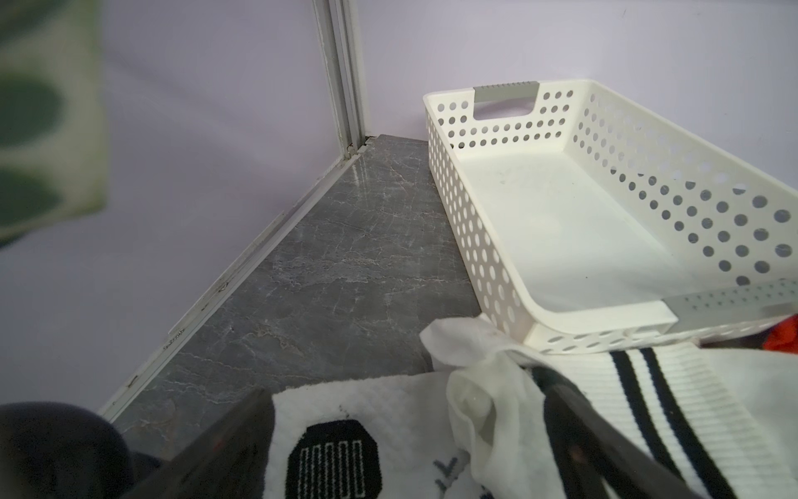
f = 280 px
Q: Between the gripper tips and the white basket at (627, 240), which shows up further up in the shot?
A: the white basket at (627, 240)
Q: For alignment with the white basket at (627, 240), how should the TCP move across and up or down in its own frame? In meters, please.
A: right 0.216 meters, down 0.028 meters
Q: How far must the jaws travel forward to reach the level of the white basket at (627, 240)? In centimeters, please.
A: 17.9 centimeters
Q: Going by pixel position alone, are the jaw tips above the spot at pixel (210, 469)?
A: yes
